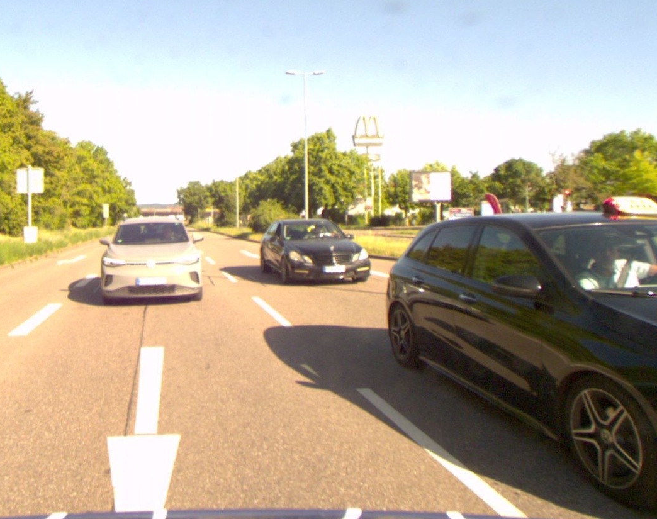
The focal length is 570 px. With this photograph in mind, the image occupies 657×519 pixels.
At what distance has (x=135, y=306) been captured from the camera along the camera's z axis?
10.4 metres

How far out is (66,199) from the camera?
2370 inches

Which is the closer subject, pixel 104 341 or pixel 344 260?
pixel 104 341

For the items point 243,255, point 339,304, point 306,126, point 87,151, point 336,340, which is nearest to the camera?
point 336,340

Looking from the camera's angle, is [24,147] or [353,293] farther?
[24,147]

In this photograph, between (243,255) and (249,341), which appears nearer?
(249,341)

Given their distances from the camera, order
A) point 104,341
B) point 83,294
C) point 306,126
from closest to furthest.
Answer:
point 104,341 → point 83,294 → point 306,126

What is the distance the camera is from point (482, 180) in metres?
70.2

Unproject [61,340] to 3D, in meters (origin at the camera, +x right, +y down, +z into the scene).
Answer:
(-3.78, 1.18, 7.51)

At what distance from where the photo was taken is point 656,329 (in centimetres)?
396

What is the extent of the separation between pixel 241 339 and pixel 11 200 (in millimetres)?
32135

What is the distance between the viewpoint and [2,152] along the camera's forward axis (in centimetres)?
2702

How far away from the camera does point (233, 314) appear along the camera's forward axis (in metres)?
9.92

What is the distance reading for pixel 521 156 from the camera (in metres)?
71.8

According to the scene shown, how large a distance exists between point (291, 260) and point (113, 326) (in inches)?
211

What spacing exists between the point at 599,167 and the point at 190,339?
73969 mm

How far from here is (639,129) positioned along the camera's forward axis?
3142 inches

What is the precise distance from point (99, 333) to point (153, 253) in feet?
7.87

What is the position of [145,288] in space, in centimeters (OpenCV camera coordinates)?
(-332, 54, 988)

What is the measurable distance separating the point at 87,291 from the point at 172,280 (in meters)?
3.85

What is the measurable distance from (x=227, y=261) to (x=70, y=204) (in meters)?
48.1

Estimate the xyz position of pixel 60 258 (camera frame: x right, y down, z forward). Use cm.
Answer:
(-1201, 5, 2361)

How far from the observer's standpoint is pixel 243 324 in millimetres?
8988
